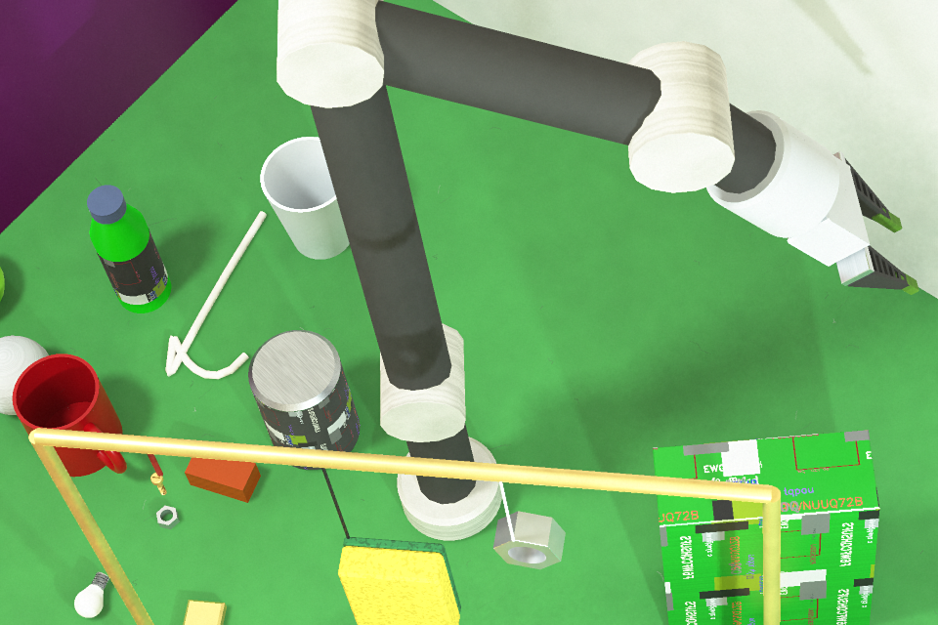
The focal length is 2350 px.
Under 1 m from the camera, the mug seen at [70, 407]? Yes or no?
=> No.
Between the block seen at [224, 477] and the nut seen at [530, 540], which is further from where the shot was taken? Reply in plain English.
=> I'd go with the block.
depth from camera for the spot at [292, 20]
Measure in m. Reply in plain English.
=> It's 1.35 m away.
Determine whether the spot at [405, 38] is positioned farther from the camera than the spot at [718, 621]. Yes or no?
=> No.
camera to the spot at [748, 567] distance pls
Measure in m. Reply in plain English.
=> Approximately 1.71 m.
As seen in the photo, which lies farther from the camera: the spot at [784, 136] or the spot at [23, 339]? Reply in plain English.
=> The more distant is the spot at [23, 339].
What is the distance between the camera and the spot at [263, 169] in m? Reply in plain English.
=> Estimated at 1.98 m.
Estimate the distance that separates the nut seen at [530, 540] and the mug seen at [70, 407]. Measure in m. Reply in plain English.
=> Close to 0.62 m.
